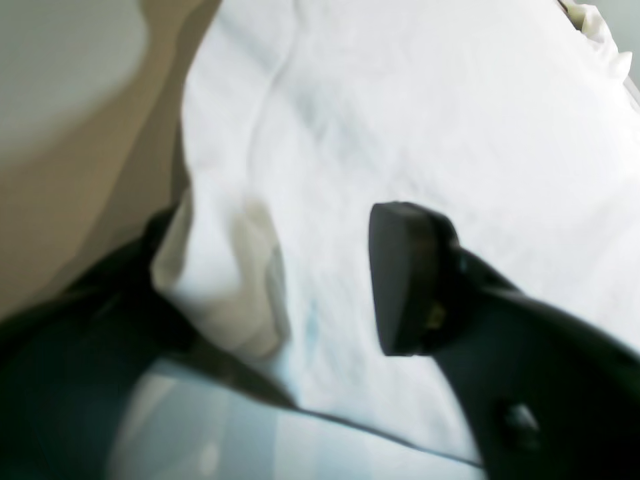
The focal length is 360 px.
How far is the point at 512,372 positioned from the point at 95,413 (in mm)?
78

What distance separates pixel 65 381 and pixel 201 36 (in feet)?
0.37

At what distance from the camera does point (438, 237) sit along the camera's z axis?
8.2 centimetres

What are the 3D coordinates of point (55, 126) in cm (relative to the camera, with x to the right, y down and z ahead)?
(-6.6, -2.9, 8.6)

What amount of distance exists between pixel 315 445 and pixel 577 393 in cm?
7.7

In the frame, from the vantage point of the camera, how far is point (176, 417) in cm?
9.1

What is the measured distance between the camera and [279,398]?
10.7cm

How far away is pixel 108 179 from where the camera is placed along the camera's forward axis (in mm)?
91

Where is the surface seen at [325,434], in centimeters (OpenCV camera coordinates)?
(0.1, 6.0, 11.2)

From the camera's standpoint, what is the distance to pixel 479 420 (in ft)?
0.25

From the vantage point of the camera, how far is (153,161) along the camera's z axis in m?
0.10

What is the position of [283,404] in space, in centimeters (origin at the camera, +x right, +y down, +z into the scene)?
(-1.1, 4.9, 10.7)

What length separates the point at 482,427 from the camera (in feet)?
0.25

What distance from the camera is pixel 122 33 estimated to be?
0.10m

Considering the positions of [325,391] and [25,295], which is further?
[325,391]

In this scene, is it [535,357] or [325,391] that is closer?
[535,357]

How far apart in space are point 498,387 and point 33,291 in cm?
10.0

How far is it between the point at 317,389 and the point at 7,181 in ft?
0.33

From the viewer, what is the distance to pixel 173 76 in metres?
0.11

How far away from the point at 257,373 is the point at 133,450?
0.04 m
